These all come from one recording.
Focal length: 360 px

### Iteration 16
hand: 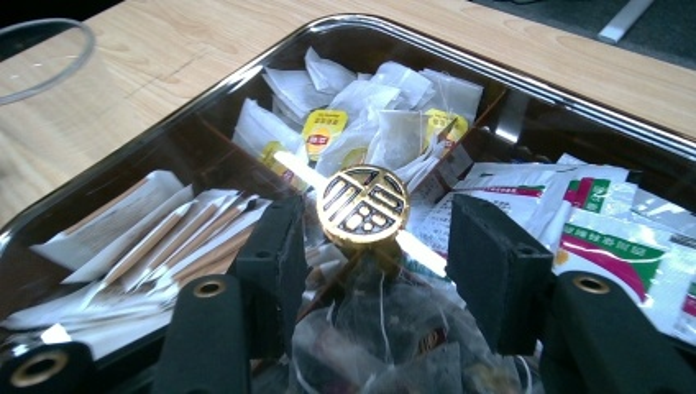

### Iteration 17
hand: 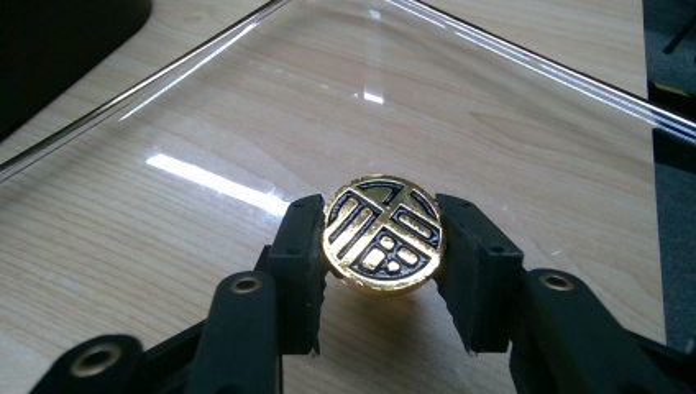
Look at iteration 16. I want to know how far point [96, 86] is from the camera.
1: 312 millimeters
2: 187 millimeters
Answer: 2
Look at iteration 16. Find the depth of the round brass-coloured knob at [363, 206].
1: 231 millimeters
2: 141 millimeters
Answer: 2
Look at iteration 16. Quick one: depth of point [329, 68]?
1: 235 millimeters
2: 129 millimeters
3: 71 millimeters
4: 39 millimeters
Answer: 1
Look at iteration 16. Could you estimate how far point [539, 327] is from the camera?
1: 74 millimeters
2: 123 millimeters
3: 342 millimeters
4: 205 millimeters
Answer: 1
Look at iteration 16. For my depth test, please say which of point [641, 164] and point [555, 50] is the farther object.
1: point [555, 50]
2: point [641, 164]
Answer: 1
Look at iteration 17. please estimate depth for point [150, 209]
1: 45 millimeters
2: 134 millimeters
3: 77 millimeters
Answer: 2
